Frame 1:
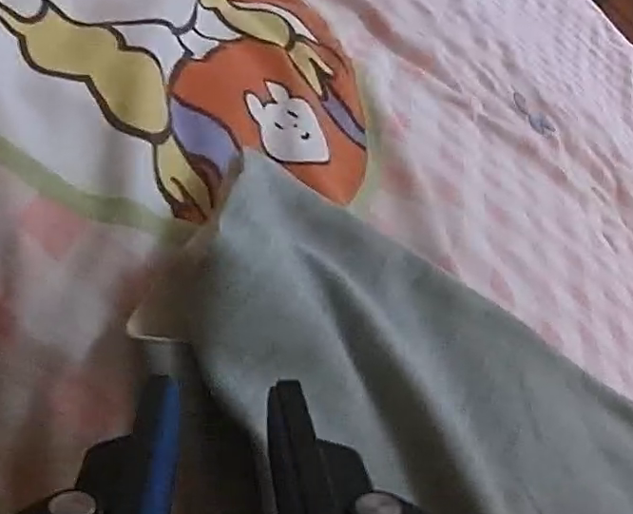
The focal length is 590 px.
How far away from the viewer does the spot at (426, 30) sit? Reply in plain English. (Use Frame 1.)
The camera is 0.456 meters from the spot at (426, 30).

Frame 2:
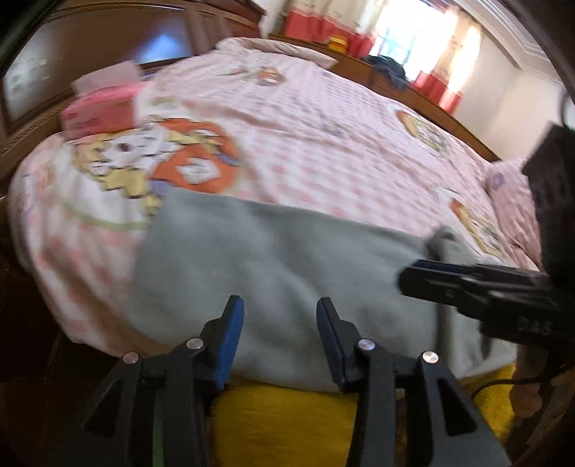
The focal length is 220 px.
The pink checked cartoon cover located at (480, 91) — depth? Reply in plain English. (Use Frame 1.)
0.444 meters.

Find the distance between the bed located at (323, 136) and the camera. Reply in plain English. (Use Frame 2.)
Its depth is about 0.388 meters.

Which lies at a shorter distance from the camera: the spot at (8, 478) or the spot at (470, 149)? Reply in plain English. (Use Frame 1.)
The closer one is the spot at (8, 478).

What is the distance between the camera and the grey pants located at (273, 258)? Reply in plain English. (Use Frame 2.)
About 0.176 meters.

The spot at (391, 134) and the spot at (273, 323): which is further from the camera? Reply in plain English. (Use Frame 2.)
The spot at (391, 134), I'd say.

